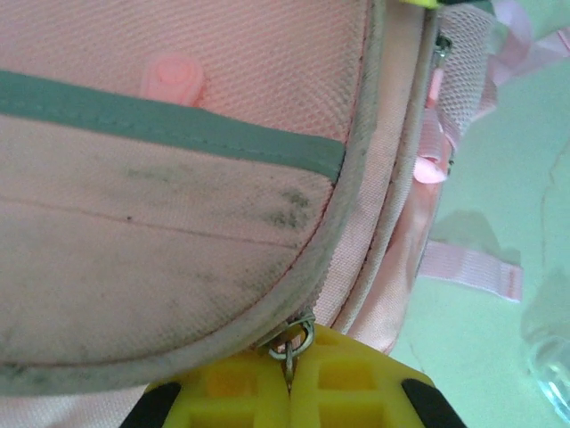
Tell me how far into the scene the spot at pixel (508, 268) sits, measured from the camera. Answer: 25.3 cm
Find which of the spot at pixel (534, 330) and the spot at pixel (363, 375) lies farther from the camera. Answer: the spot at pixel (534, 330)
What's the distance to the spot at pixel (434, 379) from the camera position? Answer: 22.3 cm
How much distance separates the camera from the spot at pixel (55, 388)? Answer: 6.1 cm
